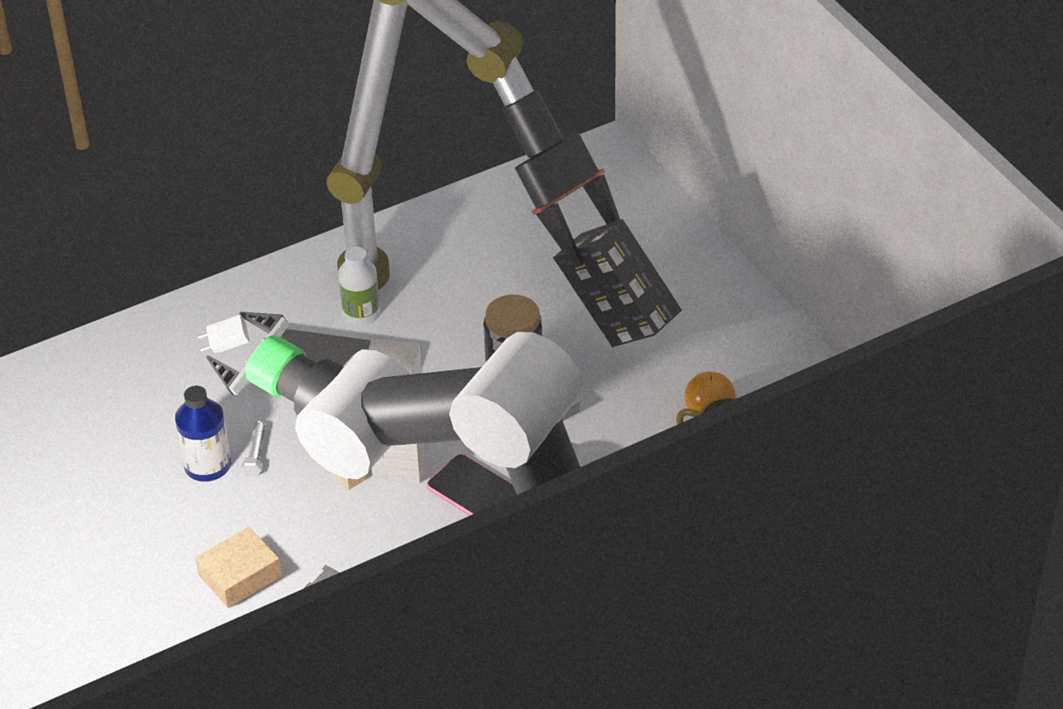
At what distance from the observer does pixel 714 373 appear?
329.3 cm

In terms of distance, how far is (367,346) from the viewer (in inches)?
133.72

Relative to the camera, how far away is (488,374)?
273.9cm

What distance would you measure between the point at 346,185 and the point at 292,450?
1.238 feet

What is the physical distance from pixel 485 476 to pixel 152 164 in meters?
1.947

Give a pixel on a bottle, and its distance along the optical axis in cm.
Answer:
[202, 436], 319.2 cm

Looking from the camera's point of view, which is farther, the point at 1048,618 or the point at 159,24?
the point at 159,24

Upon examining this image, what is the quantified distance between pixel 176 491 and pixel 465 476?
1.274 feet

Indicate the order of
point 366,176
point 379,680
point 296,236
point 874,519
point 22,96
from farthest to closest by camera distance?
point 22,96, point 296,236, point 366,176, point 874,519, point 379,680

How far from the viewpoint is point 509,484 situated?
323.1 cm

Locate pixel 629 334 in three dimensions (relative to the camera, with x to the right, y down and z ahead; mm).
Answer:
(134, -28, 3302)

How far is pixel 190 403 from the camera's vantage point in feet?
10.409

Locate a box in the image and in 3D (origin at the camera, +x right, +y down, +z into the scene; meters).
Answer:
(238, 567), at (-0.375, 0.273, 3.103)

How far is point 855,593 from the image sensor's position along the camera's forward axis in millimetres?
2937

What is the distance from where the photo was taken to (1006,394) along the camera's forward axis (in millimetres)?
2822

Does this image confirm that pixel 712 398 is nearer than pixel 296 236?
Yes

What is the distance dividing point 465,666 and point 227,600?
57.5 cm

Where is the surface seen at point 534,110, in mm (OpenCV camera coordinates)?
(4, -328, 3244)

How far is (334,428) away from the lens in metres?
2.866
